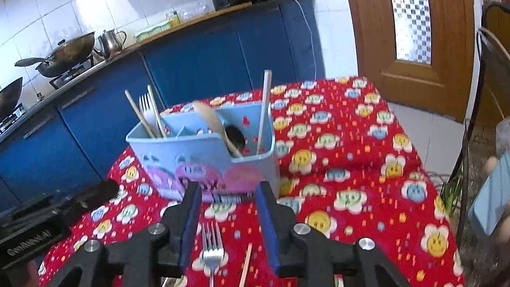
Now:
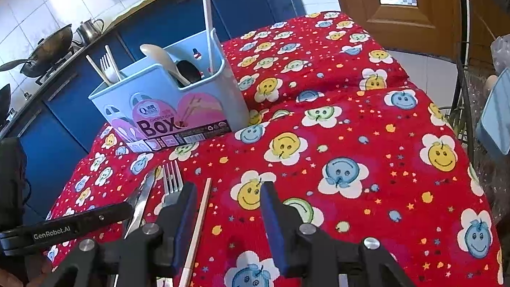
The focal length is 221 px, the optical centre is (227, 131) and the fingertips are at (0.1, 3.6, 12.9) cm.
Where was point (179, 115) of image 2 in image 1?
[223, 180]
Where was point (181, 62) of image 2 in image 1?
[229, 126]
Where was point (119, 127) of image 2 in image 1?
[155, 174]
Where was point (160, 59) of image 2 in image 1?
[211, 122]
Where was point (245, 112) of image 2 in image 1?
[278, 180]
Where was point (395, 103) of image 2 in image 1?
[409, 196]
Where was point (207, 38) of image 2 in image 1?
[260, 112]
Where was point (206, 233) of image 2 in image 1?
out of view
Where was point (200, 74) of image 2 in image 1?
[245, 141]
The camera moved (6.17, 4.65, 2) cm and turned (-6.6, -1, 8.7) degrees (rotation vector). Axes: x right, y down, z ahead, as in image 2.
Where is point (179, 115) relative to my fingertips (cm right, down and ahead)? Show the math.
Same point in image 1: (223, 180)
Lens distortion: small
Corrected for the turn = (223, 180) rotated by (6.6, 1, -8.7) degrees = (232, 154)
Parallax in x = 232 − 179 = 53 px
Pixels from centre = 232 − 227 = 5 px
Depth = (focal length × move right − pixels from centre × move ahead) / parallax = (221 × 6.17 − 5 × 2) / 53 = (1363.57 − 10) / 53 = 1353.57 / 53 = 25.5 cm
Right of the camera ≈ -5.7 cm
Down from the camera ≈ -1.9 cm
Offset = (right, down, depth) − fingertips = (-5.7, -1.9, 25.5) − (0.1, 3.6, 12.9) = (-5.8, -5.5, 12.6) cm
Between the fingers? no
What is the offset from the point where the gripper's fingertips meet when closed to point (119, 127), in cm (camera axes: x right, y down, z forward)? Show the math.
Same point in image 1: (155, 174)
Lens distortion: too large to triangulate
Estimated depth ≈ 28.1 cm
Right of the camera ≈ -15.0 cm
Down from the camera ≈ -0.6 cm
Offset = (right, down, depth) − fingertips = (-15.0, -0.6, 28.1) − (0.1, 3.6, 12.9) = (-15.1, -4.2, 15.2) cm
Between the fingers? no
